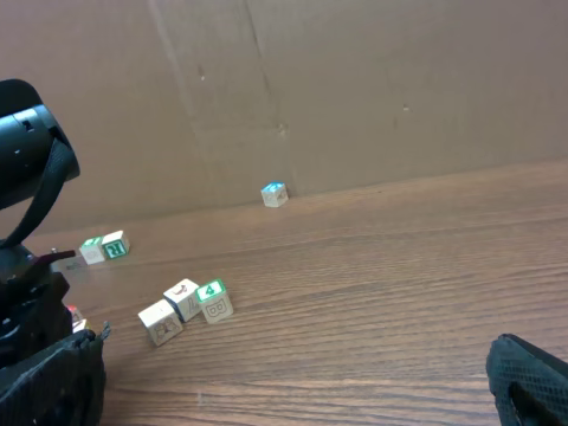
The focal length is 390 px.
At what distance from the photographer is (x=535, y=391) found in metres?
0.076

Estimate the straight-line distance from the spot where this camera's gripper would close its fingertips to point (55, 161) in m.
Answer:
0.209

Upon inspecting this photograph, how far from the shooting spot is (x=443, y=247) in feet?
1.367

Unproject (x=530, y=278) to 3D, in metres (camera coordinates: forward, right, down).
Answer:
(0.339, 0.227, 0.061)

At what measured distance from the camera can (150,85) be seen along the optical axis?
62.8cm

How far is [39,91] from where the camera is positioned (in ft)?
2.256

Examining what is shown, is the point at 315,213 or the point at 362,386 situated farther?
the point at 315,213

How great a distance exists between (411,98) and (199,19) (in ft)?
1.073

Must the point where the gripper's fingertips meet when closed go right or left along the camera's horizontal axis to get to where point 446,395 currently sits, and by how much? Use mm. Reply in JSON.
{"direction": "right", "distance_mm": 110}

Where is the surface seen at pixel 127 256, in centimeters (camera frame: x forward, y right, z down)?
(61.6, -24.5, 6.8)

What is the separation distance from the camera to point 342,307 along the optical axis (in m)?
0.377

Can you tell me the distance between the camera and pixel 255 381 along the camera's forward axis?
0.324 metres

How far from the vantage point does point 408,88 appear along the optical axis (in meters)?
0.536

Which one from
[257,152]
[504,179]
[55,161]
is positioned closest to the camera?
[55,161]

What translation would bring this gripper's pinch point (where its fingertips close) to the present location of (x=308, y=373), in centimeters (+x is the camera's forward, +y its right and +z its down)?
(22.1, 1.5, 9.8)

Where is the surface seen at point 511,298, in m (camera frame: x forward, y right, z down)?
(0.324, 0.200, 0.075)

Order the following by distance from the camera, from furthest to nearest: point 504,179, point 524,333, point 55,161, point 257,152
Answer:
point 257,152 → point 504,179 → point 524,333 → point 55,161

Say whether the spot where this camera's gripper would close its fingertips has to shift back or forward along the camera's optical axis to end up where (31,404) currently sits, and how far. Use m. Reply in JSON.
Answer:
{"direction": "back", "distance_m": 0.026}

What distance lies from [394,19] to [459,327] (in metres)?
0.399

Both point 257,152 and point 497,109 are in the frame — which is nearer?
point 497,109

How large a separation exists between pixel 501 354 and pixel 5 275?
0.284 meters

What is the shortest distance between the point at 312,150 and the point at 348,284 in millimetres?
274

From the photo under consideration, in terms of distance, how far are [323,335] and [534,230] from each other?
25.9cm

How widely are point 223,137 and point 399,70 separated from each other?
11.59 inches

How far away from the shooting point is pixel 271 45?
553 millimetres

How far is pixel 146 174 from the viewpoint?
71.4 cm
